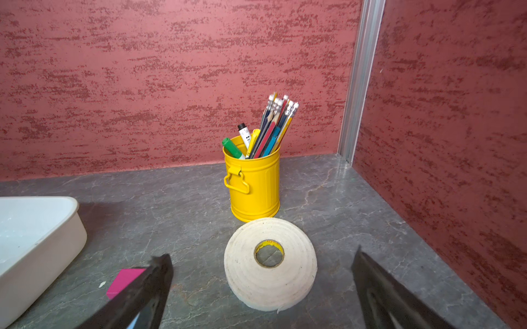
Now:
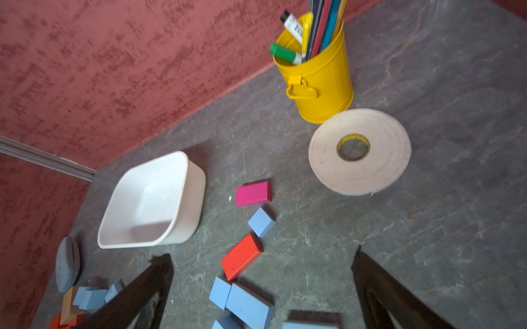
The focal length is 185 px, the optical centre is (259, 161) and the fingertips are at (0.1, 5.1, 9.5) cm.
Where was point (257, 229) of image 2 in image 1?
out of view
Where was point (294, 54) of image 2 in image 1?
[240, 154]
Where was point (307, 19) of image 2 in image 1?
[256, 131]
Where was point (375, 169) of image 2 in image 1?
[285, 281]
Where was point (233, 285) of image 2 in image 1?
out of view
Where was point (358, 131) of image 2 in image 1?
[277, 239]
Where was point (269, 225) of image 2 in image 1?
out of view
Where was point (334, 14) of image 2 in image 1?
[274, 137]
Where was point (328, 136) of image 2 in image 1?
[250, 235]
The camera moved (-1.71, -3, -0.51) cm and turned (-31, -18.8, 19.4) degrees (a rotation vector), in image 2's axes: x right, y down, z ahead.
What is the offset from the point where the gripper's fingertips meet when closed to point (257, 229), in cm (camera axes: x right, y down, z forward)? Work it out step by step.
In image 1: out of view, so can't triangulate
Depth: about 27.3 cm
Right of the camera: about -0.4 cm
Down from the camera: about 9.3 cm
From the fingertips = (right, down, depth) - fingertips = (-0.4, 9.3, 27.3) - (0.1, 5.1, 9.5) = (-0.5, 4.2, 17.8) cm
Between the fingers? no
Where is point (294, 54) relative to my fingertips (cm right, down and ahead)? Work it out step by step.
In image 1: (240, 154)
Lens distortion: small, but non-square pixels can throw off triangulation
Depth: about 26.0 cm
Right of the camera: about 4.8 cm
Down from the camera: about -14.0 cm
From the fingertips = (right, down, depth) - fingertips = (4.8, -14.0, 26.0) - (0.1, 5.1, 9.5) = (4.7, -19.1, 16.5) cm
Between the fingers? no
